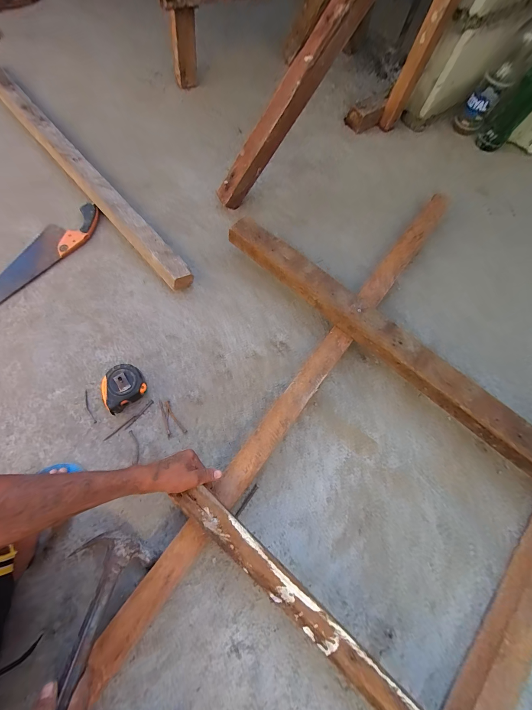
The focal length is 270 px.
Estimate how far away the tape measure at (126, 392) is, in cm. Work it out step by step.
Edges: (102, 400), (141, 372)
True size ~ 9.8 cm
Apparent size = sqrt((141 - 102)**2 + (400 - 372)**2) = 48 px
Depth = focal length * true size / apparent size = 270 * 9.8 / 48 = 55.1 cm
